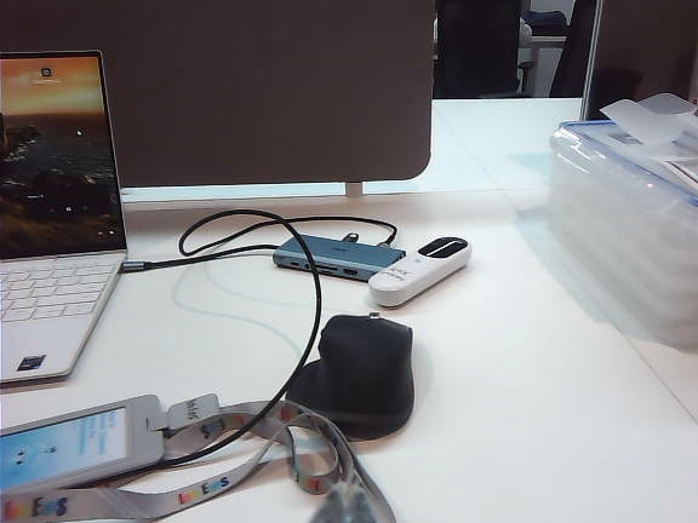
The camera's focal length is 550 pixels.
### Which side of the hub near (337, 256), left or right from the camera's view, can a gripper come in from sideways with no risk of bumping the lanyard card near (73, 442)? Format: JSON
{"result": "right"}

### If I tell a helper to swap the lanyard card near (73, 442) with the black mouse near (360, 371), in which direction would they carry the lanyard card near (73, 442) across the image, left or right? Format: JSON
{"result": "right"}

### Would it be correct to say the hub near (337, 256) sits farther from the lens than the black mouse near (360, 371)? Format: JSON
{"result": "yes"}

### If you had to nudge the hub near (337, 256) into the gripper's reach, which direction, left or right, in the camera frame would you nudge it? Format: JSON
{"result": "right"}

